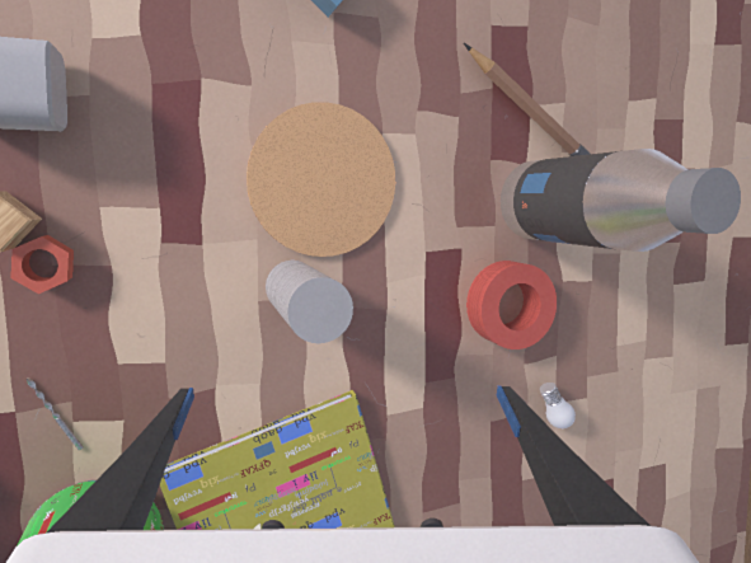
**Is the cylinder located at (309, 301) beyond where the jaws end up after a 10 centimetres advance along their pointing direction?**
No

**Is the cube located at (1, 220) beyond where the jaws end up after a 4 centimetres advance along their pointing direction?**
Yes

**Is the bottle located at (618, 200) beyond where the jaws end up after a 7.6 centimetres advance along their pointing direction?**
Yes

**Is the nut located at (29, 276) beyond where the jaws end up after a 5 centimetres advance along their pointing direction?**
Yes

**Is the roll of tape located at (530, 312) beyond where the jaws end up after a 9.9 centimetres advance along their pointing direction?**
Yes

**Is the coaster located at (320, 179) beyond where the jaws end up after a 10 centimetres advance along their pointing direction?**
Yes

